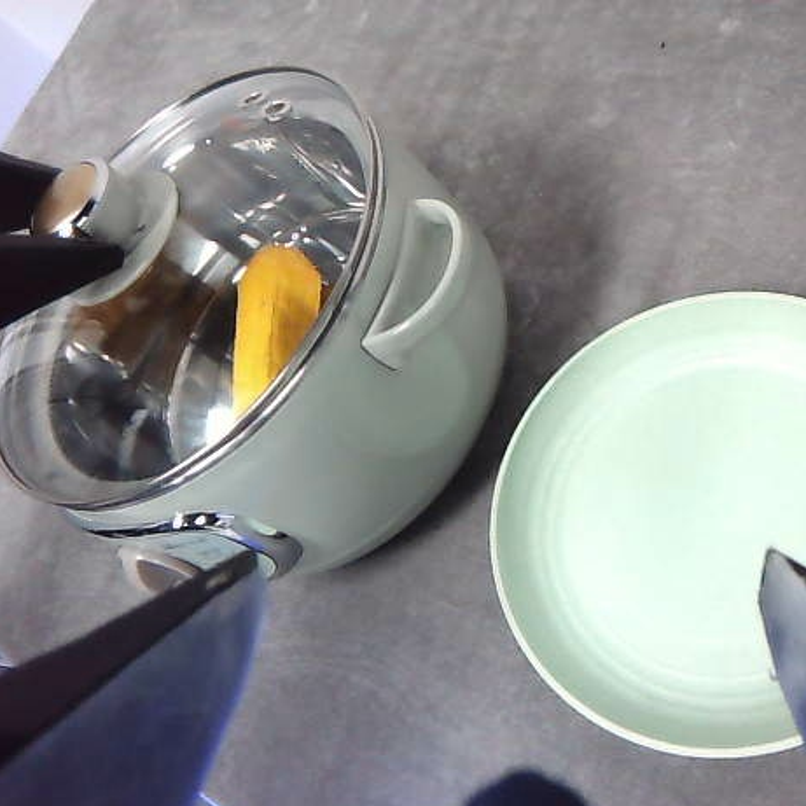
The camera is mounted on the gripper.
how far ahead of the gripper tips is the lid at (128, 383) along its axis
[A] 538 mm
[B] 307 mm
[B] 307 mm
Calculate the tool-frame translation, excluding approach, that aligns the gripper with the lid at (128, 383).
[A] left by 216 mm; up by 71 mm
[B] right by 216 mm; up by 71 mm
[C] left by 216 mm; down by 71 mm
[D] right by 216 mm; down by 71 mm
[C] left by 216 mm; down by 71 mm
